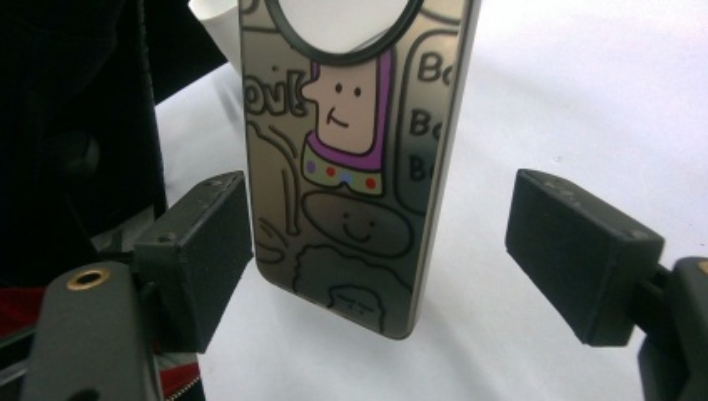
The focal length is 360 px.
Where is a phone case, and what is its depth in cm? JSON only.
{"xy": [353, 112], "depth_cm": 11.3}
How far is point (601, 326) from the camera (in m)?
0.073
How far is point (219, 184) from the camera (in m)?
0.091
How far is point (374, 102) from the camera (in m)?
0.109
